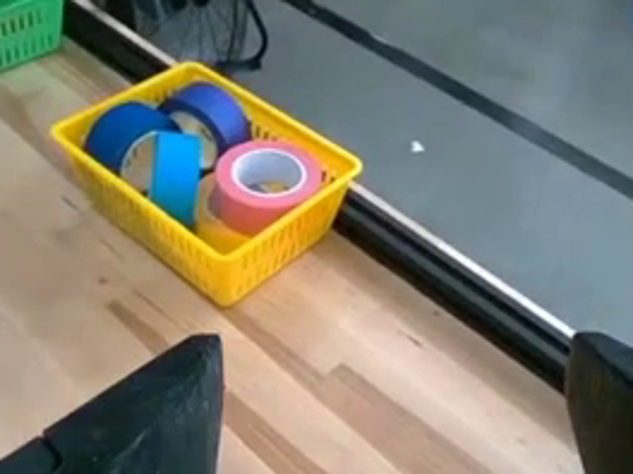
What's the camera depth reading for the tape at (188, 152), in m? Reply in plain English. Estimated at 0.44 m.
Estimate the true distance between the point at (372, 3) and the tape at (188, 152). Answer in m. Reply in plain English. Just about 2.20 m.
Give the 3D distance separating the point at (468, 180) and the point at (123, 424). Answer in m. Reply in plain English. Best guess: 1.86 m.
